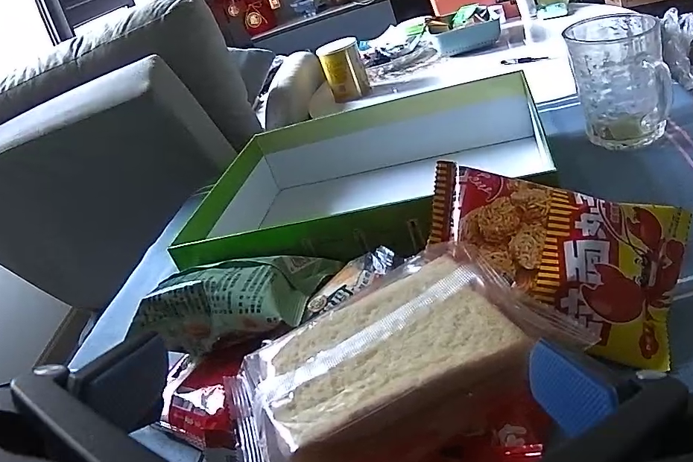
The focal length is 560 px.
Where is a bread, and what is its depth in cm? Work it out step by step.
Position in the image: (378, 367)
Opposite edges: (279, 428), (506, 316)
Size in the image = √((506 - 279)² + (428 - 316)²) = 253 px
Actual size ≈ 9.4 cm
Distance = focal length · actual size / size in the image = 560 · 9.4 / 253 = 20.8 cm
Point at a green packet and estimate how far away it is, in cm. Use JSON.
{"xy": [204, 307], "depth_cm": 30.0}
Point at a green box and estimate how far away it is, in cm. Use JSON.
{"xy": [341, 185], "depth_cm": 52.0}
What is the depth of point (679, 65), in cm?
80.7
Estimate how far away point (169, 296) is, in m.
0.305
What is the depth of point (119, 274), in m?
0.924
